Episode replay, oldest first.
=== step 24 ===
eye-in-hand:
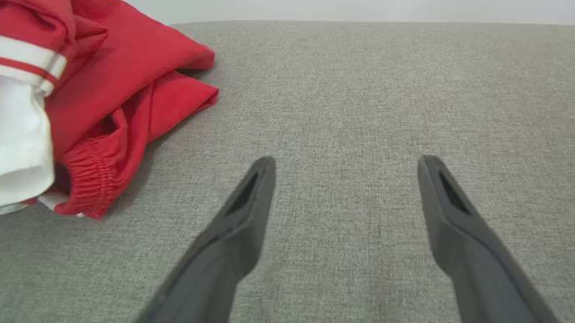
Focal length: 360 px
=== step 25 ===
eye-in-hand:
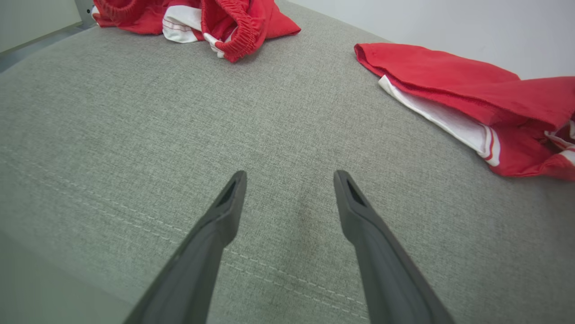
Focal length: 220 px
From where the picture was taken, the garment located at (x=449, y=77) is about 0.234 m away.
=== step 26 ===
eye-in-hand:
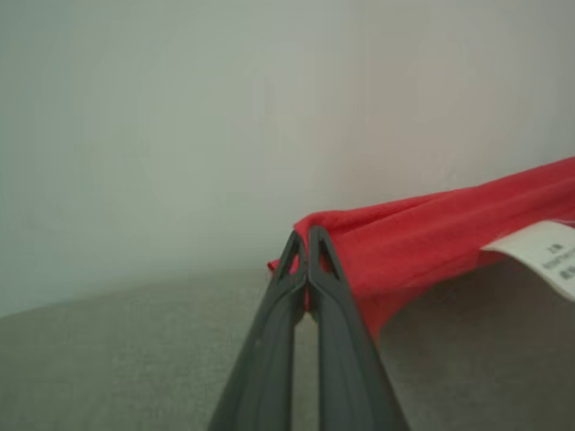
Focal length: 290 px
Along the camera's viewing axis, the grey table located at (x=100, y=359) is 0.189 m out.
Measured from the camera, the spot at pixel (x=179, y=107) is 0.348 m away.
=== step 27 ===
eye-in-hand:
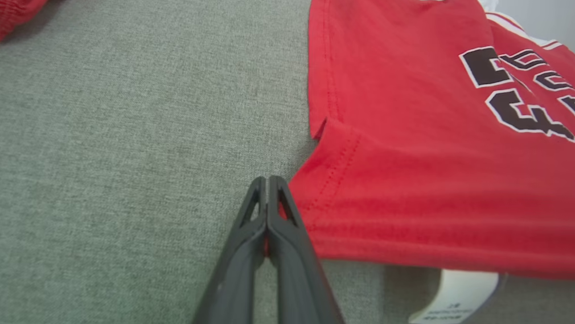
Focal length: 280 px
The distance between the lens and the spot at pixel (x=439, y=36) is 0.250 m.
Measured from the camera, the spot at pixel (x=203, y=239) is 0.116 m away.
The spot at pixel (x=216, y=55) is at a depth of 0.170 m.
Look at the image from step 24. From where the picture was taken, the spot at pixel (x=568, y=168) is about 0.184 m away.
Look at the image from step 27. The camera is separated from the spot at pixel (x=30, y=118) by 0.117 m.
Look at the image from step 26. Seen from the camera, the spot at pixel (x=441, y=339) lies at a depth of 0.177 m.
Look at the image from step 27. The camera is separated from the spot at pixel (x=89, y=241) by 0.104 m.
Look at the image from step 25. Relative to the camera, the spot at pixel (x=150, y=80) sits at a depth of 0.172 m.
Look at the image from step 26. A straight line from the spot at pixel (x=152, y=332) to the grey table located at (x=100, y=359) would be 0.033 m long.
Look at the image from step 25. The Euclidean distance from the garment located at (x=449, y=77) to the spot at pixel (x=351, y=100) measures 0.127 m.
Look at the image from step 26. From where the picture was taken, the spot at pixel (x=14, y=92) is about 0.321 m away.
